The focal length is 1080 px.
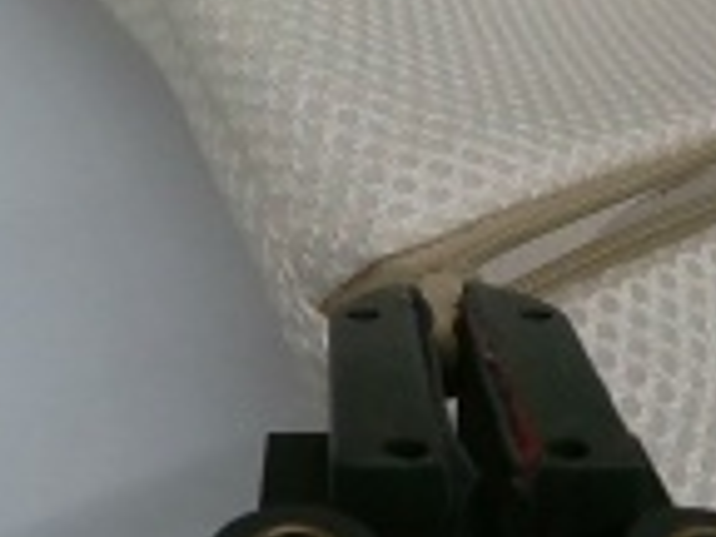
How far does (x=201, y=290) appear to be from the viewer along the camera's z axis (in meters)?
0.189

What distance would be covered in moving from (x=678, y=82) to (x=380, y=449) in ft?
0.449

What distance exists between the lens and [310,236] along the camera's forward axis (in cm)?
14.6

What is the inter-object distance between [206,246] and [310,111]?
0.142 feet

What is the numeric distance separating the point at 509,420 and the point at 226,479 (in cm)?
9.2

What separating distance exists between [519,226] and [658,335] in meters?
0.027

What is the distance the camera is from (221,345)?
183mm

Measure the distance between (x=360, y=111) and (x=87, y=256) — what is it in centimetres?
5.7

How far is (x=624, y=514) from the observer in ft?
0.253

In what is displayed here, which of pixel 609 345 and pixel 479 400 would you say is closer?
pixel 479 400

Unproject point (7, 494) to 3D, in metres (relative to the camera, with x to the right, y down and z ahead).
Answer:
(-0.053, 0.034, 0.160)

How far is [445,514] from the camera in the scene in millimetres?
77

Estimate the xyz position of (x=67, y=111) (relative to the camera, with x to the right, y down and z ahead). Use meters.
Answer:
(-0.056, -0.030, 0.207)

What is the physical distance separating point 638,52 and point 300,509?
15.1 centimetres

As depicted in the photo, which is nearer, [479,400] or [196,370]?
[479,400]

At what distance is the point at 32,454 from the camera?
6.47 inches

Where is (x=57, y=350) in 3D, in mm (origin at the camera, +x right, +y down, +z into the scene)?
(-50, 14, 176)

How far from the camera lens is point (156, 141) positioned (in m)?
0.207

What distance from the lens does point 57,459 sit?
16.4 centimetres

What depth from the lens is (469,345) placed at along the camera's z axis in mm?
100
